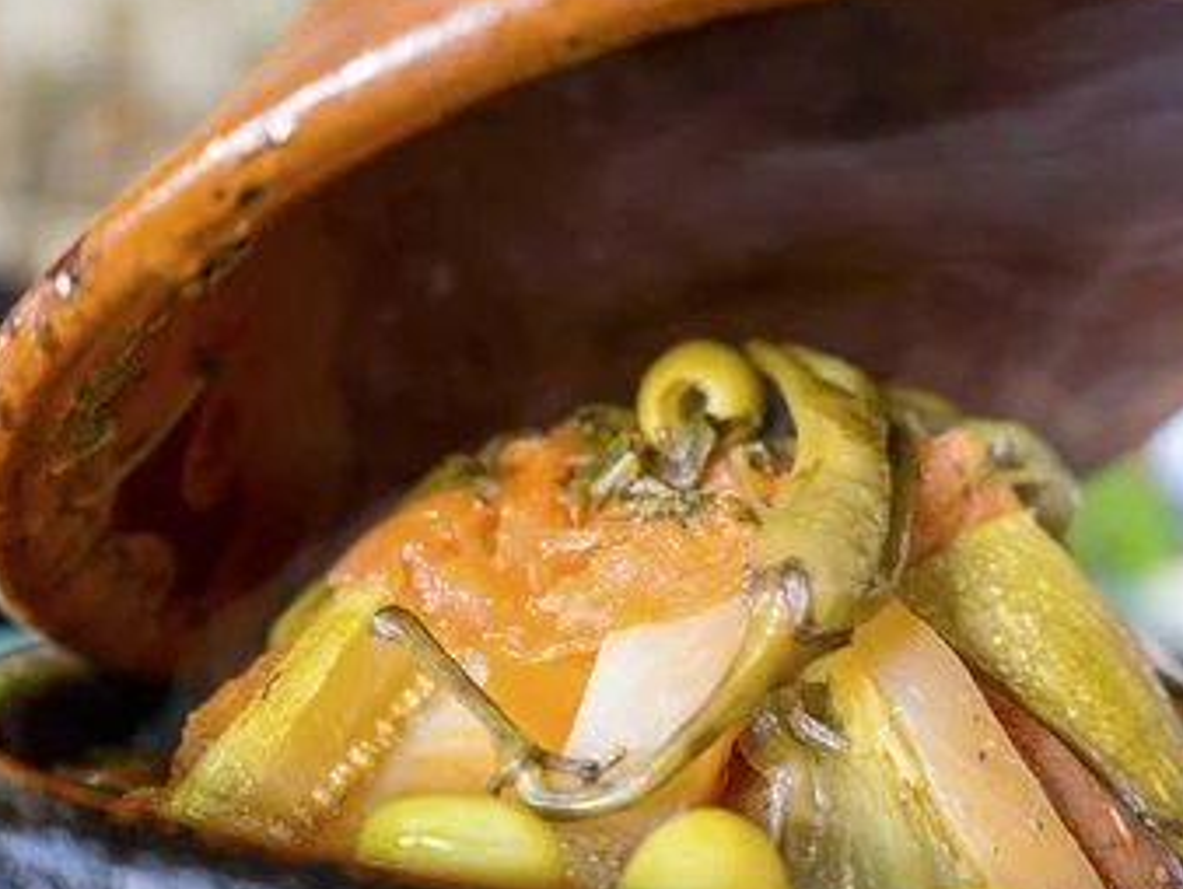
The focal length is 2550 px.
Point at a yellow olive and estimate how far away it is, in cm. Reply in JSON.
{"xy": [463, 841], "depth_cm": 28.9}
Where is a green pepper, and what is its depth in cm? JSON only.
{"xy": [789, 582], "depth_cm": 29.4}
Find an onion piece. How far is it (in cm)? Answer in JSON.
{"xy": [981, 775], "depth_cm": 31.0}
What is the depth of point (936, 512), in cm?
34.3
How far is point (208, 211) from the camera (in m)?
0.289
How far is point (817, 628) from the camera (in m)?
0.293
